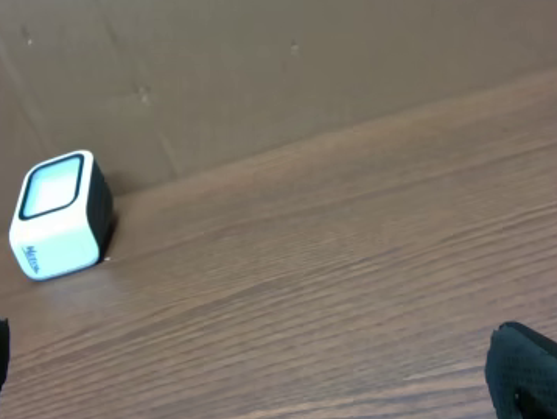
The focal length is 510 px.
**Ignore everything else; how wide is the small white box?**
11.2 cm.

